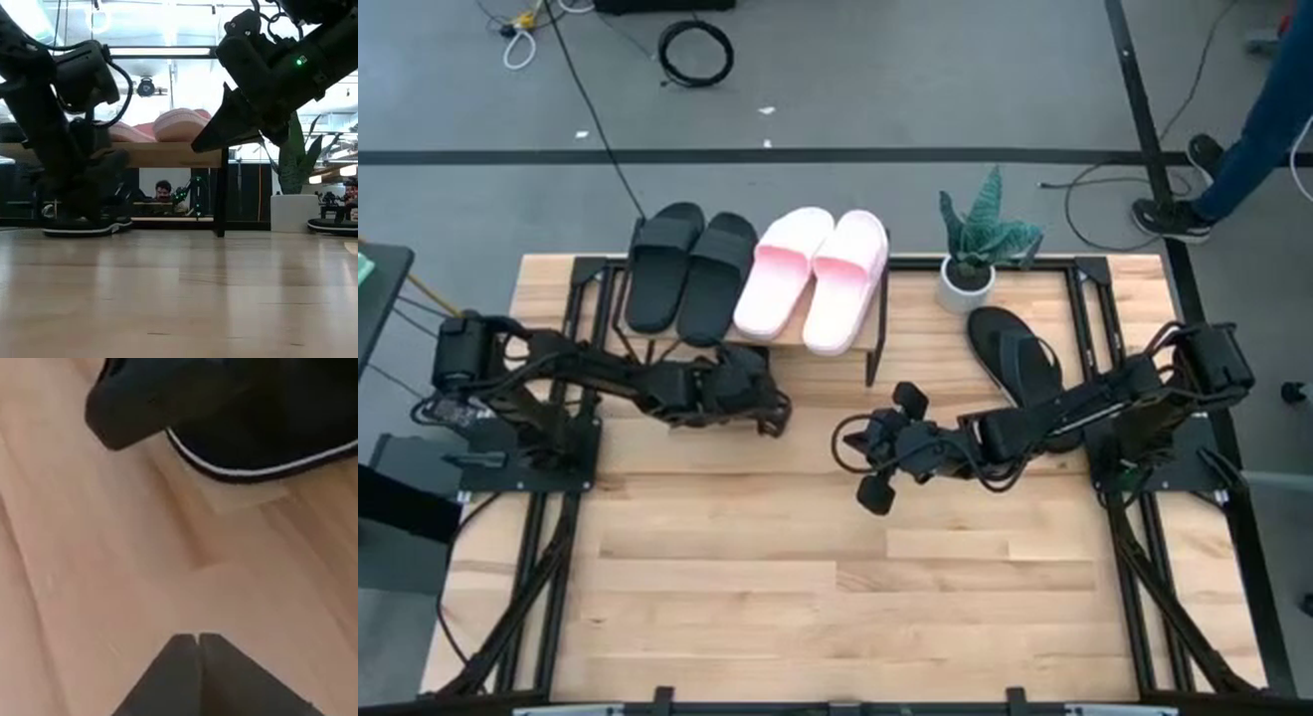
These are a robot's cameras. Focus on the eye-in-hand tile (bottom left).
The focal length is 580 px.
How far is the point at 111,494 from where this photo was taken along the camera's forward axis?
0.285 meters

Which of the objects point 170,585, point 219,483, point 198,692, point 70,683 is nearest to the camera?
point 198,692

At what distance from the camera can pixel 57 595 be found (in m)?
0.243

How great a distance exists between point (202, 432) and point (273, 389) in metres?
0.044

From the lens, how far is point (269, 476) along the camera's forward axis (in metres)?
0.289

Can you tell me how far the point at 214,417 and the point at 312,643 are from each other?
125 millimetres

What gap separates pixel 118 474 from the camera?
0.966 ft

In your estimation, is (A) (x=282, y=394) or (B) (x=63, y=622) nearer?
(B) (x=63, y=622)

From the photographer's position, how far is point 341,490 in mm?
291

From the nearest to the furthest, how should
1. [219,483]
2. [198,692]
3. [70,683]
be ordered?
[198,692]
[70,683]
[219,483]

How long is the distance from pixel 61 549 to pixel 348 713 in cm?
13.8

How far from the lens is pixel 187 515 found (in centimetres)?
27.7

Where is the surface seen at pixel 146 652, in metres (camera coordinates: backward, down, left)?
(-0.227, 0.046, 0.013)

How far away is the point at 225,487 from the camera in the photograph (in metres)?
0.290

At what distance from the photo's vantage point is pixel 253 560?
0.260 meters

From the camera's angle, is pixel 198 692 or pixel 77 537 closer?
pixel 198 692

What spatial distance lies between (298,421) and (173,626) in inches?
4.92

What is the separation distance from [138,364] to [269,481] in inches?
5.19

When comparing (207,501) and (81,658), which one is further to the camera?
(207,501)

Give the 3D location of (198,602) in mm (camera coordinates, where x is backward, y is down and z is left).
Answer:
(-243, 28, -8)

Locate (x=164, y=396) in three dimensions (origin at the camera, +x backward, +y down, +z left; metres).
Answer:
(-0.177, -0.043, 0.005)

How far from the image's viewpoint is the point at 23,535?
0.266m

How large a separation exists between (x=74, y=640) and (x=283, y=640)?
84 mm
